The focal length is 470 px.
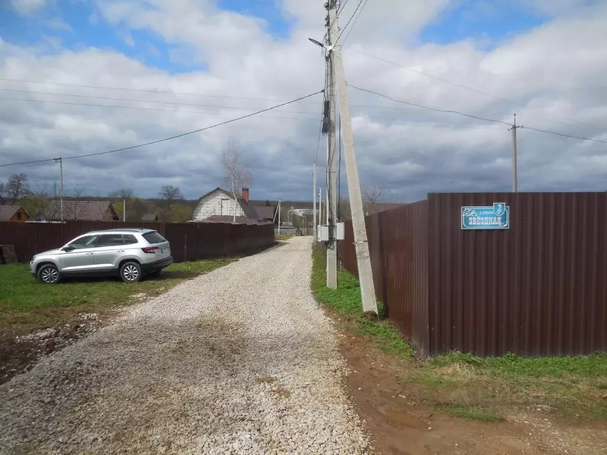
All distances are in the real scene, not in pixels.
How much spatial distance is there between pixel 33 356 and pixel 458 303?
5.84 meters

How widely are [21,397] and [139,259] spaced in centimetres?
908

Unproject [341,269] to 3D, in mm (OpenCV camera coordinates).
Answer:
(1466, 1650, 18438)

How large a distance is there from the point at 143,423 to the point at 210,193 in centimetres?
6638

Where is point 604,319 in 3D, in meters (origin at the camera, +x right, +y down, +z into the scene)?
(3.90, 1.19, 6.14)

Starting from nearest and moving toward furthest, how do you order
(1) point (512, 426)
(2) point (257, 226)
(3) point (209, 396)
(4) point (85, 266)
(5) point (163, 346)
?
(1) point (512, 426) < (3) point (209, 396) < (5) point (163, 346) < (4) point (85, 266) < (2) point (257, 226)

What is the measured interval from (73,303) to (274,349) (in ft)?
19.4

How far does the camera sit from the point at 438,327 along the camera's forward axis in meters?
6.05

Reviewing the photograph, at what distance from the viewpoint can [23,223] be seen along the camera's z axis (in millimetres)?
20141

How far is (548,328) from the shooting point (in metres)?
6.08

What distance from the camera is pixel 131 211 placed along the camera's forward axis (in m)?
70.6

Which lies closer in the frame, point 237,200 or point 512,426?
point 512,426

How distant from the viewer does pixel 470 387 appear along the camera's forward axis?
16.6 feet

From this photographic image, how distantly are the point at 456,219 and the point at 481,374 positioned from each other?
1885 millimetres

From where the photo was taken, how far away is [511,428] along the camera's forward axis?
4.12 metres

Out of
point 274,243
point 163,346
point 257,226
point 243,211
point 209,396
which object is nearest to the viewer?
point 209,396

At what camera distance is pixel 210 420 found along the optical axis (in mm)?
4395

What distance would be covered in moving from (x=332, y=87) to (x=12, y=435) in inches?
413

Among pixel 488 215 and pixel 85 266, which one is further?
pixel 85 266

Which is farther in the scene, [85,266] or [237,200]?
[237,200]

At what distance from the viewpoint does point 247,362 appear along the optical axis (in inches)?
247

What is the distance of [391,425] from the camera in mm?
4355

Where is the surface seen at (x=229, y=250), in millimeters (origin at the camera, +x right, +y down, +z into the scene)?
(-4192, 1286, 26688)
